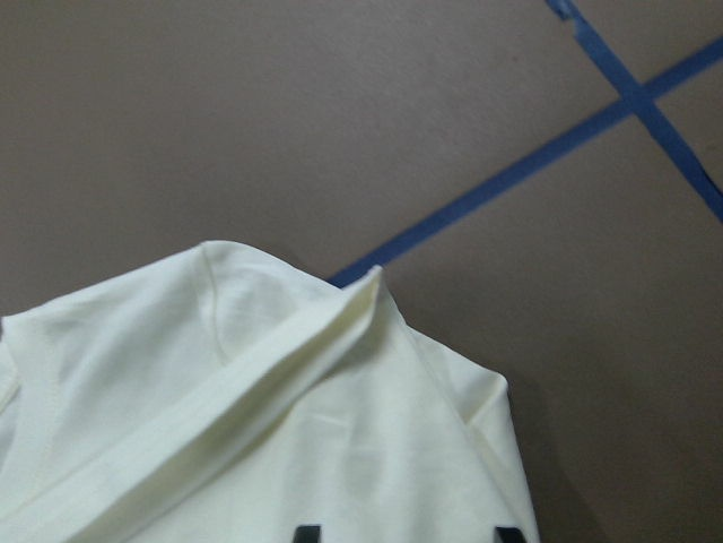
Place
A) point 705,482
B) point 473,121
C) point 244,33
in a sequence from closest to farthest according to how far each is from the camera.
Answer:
point 705,482
point 473,121
point 244,33

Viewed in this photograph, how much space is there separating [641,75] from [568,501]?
0.199 m

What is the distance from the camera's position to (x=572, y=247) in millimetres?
242

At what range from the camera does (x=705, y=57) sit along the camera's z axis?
0.243 m

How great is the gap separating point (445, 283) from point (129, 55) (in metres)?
0.237

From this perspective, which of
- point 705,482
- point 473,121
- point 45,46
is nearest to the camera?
point 705,482

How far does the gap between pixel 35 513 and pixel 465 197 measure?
0.282 meters

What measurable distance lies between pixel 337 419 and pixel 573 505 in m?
0.109

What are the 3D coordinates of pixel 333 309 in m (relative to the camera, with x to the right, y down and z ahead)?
(-0.014, 0.019, 0.247)

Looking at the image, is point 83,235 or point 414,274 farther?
point 83,235

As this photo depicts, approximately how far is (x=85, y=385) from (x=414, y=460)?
0.186 metres

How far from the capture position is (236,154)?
11.42 inches

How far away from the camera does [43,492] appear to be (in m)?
0.280

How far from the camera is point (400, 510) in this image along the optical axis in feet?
0.731

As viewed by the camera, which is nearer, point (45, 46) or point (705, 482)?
point (705, 482)

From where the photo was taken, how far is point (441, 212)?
0.259m

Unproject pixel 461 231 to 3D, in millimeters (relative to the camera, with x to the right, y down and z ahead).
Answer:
(48, -19, 255)

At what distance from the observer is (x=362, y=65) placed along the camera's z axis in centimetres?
28.2

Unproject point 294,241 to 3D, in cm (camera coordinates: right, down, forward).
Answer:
(-3.6, -1.5, 27.4)

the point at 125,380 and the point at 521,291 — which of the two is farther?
the point at 125,380

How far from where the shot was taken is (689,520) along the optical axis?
21.4 centimetres

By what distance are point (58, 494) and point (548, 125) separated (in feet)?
1.042

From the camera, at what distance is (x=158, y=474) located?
0.266m
